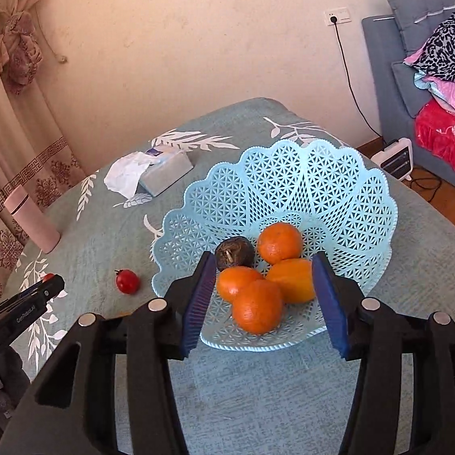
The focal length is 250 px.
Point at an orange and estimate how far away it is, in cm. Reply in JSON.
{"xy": [281, 240], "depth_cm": 20.5}
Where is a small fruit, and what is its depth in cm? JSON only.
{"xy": [232, 279], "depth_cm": 18.9}
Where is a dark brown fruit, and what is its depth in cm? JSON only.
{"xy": [236, 251], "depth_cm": 22.4}
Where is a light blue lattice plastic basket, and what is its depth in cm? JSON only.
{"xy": [319, 187], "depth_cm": 25.8}
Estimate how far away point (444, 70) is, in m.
0.860
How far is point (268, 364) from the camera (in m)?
0.156
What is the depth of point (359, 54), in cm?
119.7
